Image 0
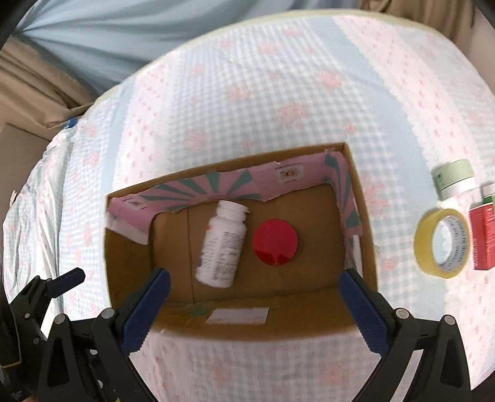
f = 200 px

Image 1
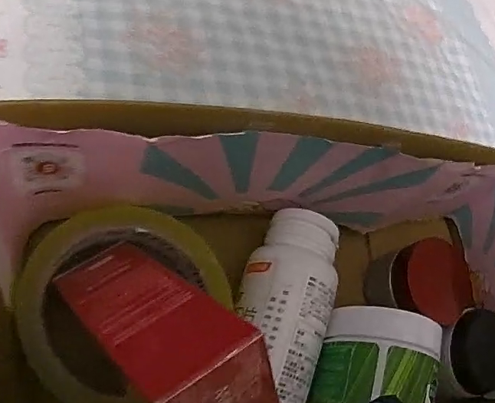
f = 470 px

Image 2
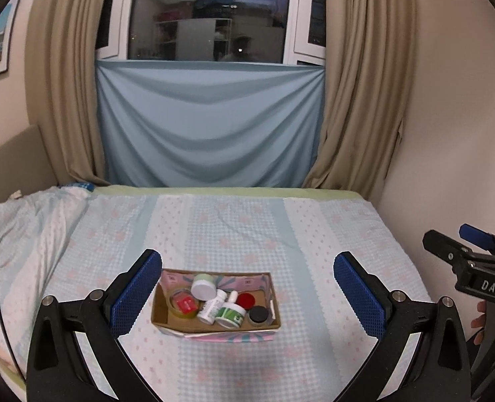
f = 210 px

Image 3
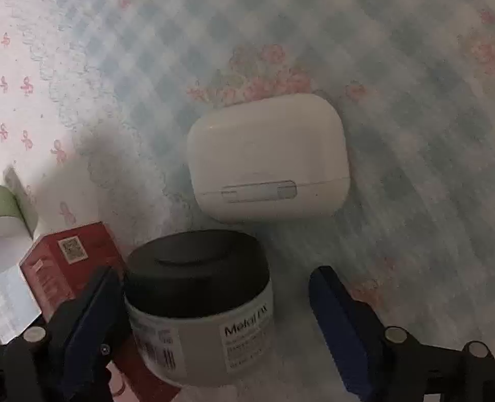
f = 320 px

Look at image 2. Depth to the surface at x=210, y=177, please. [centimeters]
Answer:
116cm
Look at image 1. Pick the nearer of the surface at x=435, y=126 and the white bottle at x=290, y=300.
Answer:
The white bottle at x=290, y=300
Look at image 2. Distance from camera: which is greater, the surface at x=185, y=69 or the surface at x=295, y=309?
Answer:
The surface at x=185, y=69
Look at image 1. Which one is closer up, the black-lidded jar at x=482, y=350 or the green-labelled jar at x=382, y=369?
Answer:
The green-labelled jar
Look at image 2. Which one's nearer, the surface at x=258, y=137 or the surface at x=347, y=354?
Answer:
The surface at x=347, y=354
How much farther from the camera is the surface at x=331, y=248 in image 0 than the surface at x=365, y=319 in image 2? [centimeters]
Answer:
17cm
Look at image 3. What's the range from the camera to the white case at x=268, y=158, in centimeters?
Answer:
10cm
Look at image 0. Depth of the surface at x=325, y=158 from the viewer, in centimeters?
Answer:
18cm
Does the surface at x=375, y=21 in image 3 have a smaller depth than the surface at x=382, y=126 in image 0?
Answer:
Yep
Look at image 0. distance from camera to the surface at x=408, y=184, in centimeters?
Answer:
22cm
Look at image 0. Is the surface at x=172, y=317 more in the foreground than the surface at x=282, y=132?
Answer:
Yep
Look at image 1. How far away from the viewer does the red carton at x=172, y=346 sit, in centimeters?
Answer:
15cm
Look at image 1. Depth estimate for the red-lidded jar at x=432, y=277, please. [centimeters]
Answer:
27cm
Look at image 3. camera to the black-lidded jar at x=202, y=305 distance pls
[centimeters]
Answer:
9cm
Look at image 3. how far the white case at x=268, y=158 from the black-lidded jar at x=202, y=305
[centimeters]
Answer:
5cm
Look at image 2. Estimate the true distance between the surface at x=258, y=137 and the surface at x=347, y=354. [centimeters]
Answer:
104cm
